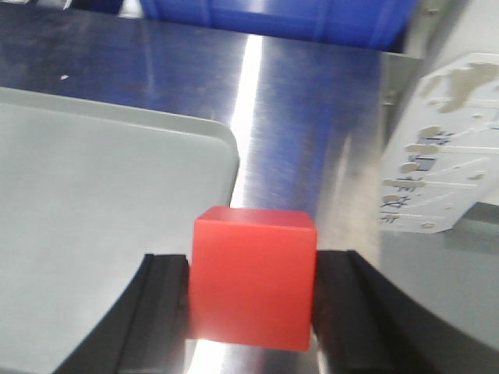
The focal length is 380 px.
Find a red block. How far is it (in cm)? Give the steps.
Location: (253, 266)
Opposite edges: (246, 344), (257, 208)
Apparent size = sqrt((257 - 246)**2 + (344 - 208)**2) = 136 px
Real size ~ 4.0 cm
Depth = focal length * real size / apparent size = 380 * 4.0 / 136 = 11.2 cm
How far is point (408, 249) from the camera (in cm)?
117.2
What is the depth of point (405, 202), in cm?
104.6
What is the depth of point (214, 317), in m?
0.10
